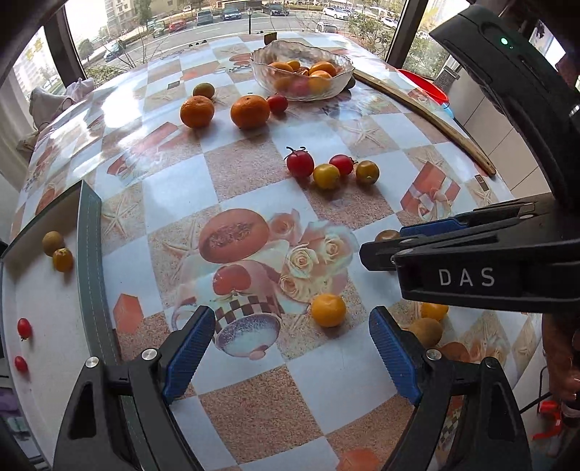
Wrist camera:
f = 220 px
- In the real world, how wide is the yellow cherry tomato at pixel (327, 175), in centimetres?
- 2.1 cm
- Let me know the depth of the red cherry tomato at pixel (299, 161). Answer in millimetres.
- 168 mm
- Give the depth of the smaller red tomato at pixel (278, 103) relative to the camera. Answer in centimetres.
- 20.1 cm
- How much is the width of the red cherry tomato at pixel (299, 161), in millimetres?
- 22 mm
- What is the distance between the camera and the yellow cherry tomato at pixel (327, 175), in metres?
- 0.165 m
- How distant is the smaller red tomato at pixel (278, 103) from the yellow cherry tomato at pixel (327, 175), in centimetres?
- 11.1 cm
